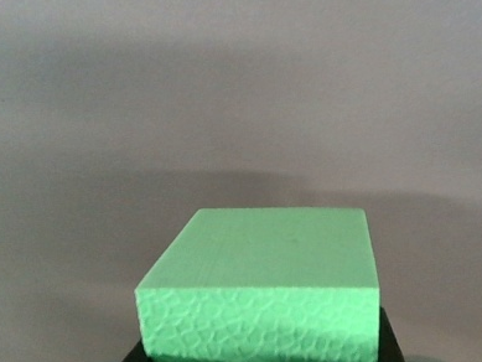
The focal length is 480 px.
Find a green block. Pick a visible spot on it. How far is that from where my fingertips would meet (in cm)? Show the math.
Where the fingertips would meet: at (273, 325), depth ≈ 16.4 cm
Green block: at (259, 303), depth ≈ 12.0 cm
Ahead = object depth - fingertip depth = 12.0 - 16.4 = -4.4 cm
Right of the fingertips ≈ -0.1 cm
Down from the fingertips ≈ -2.2 cm
Straight-line distance = √(ahead² + right² + down²) = √((-4.4)² + (-0.1)² + (-2.2)²) = 4.9 cm
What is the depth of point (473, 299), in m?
0.26
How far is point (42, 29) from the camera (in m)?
0.23
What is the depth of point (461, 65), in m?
0.22
